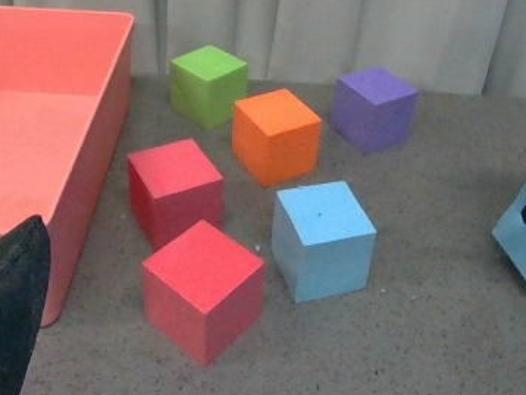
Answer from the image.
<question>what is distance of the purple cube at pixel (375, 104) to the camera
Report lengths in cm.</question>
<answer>57.2</answer>
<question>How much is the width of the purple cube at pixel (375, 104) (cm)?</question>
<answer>8.0</answer>
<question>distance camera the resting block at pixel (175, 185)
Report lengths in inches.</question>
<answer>17.9</answer>
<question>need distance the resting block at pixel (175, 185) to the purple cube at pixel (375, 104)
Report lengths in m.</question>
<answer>0.227</answer>
